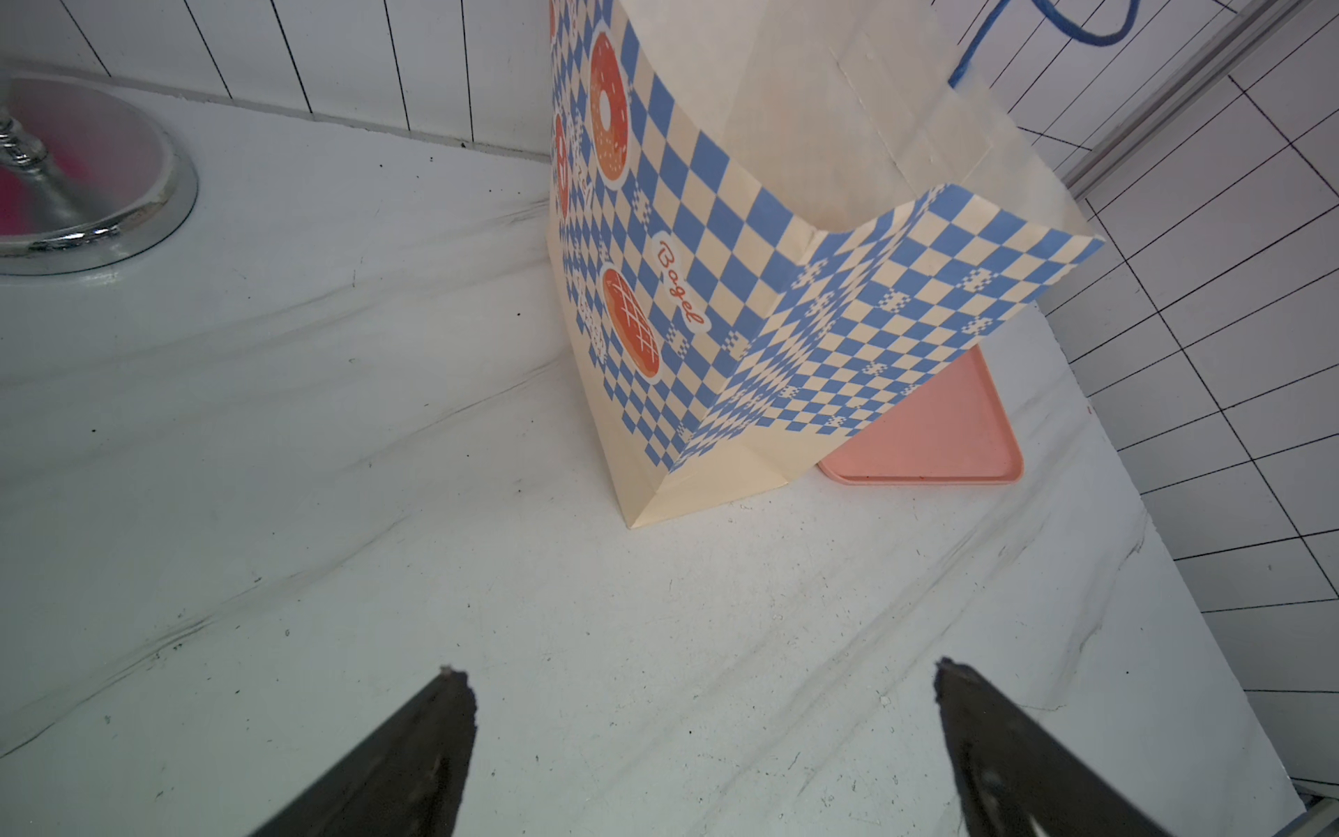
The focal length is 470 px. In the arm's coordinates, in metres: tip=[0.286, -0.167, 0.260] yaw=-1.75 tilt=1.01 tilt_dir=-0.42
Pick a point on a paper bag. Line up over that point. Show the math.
Paper bag: at (798, 303)
Spot straight below the gripper: (553, 690)
Gap right in the image ≈ 0.034 m
Gap up in the image ≈ 0.099 m
Image right, in the arm's axes = (cos(yaw), sin(yaw)) = (cos(-1.75), sin(-1.75)) = (-0.178, -0.984)
Image up, in the arm's axes = (-sin(yaw), cos(yaw)) = (0.984, -0.178)
Move = gap right × image right + gap up × image up = 0.034 × (-0.178, -0.984) + 0.099 × (0.984, -0.178) = (0.091, -0.051) m
Goal = tip + move = (0.286, -0.167) + (0.091, -0.051) = (0.377, -0.218) m
Distance to move = √(0.091² + (-0.051)²) = 0.104 m
Already lined up (within 0.02 m)? 0.104 ≥ 0.02, so no
